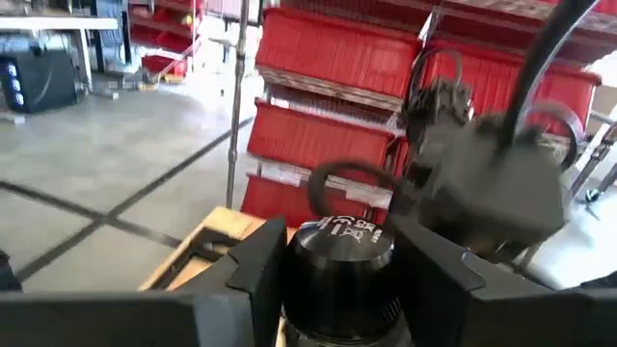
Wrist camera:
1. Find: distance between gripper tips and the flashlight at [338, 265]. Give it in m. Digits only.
0.029
